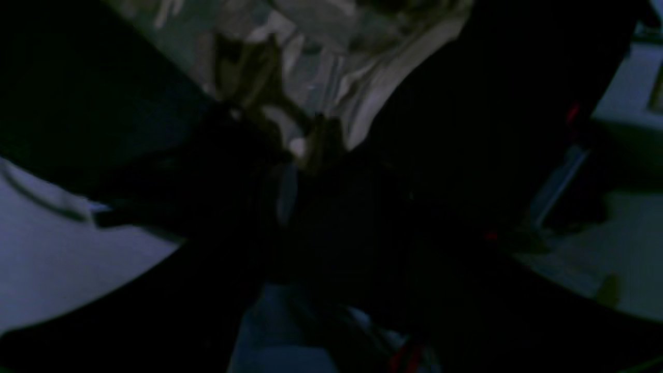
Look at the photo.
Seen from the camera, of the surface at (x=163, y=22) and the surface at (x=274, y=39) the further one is the surface at (x=274, y=39).
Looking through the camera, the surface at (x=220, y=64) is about 0.181 m away.
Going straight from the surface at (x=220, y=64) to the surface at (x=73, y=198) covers 0.120 m.
